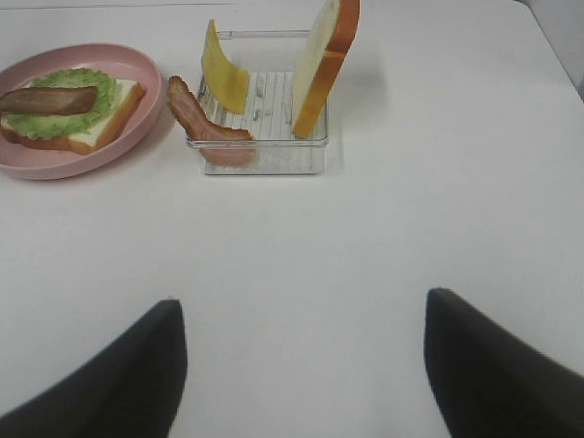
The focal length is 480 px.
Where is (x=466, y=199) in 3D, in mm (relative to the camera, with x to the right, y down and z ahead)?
(159, -18, 440)

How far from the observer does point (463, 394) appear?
0.326 ft

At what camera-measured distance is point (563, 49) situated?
548 millimetres

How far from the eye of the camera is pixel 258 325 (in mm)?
376

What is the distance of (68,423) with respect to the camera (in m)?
0.070

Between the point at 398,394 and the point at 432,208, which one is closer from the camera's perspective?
the point at 398,394

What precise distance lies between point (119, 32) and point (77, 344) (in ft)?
1.445

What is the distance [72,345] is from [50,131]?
229 millimetres

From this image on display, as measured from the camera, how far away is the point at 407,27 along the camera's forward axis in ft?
2.026

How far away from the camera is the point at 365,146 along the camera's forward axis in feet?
1.609

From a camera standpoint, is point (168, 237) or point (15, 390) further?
point (168, 237)

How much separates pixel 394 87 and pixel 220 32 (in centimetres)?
20.8

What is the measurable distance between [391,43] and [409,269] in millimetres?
328

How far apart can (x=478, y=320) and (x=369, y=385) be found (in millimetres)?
261

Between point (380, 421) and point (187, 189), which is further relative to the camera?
point (187, 189)

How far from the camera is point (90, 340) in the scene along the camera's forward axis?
37.7cm

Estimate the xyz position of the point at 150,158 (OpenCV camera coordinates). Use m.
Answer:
(-0.145, -0.063, 0.497)

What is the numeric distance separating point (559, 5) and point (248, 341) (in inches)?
20.18

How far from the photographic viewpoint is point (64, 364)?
0.366 metres

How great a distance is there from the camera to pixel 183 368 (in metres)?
0.118

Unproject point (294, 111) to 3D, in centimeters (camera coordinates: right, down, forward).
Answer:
(0.3, -11.2, 49.8)

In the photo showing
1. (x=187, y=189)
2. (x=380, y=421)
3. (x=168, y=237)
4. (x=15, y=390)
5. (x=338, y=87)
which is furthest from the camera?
(x=338, y=87)

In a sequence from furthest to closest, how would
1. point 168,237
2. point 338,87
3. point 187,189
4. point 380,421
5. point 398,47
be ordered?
point 398,47
point 338,87
point 187,189
point 168,237
point 380,421
